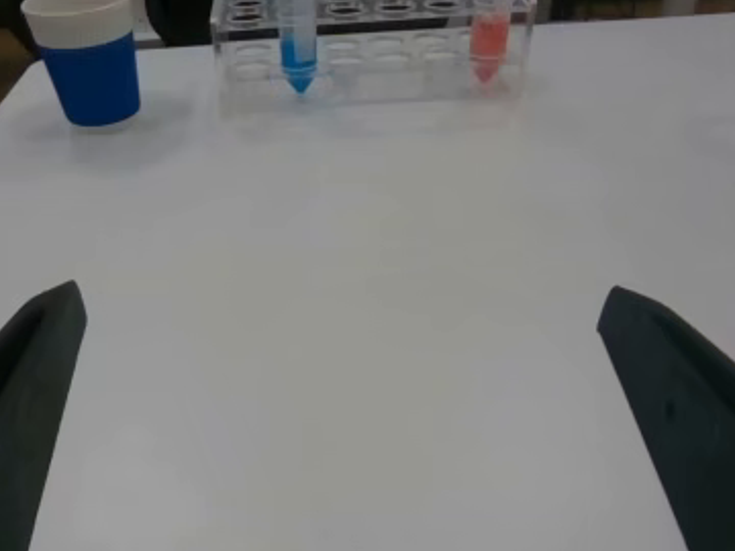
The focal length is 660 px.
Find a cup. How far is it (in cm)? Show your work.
Location: (78, 15)
Edges: (44, 60), (134, 52)
Span in the image = √((134 - 44)² + (60 - 52)²) = 90 px
True span ≈ 6.3 cm
Distance = focal length × true span / span in the image = 660 × 6.3 / 90 = 46.2 cm
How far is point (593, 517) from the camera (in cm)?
24.5
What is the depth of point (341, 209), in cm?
41.0
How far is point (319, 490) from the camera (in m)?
0.260
